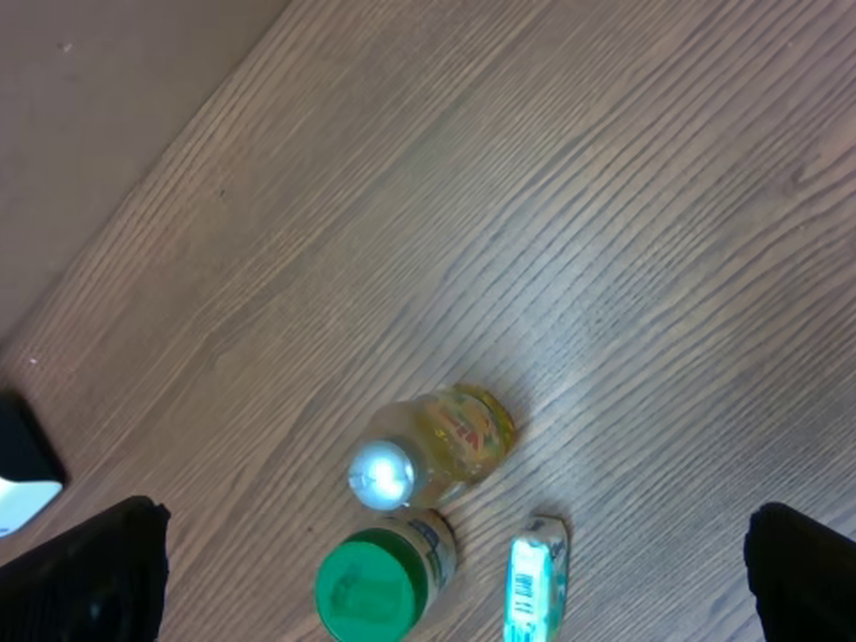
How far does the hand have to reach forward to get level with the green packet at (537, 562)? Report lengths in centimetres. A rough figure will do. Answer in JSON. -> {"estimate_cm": 18}
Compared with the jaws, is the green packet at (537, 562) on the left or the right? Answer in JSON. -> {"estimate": "right"}
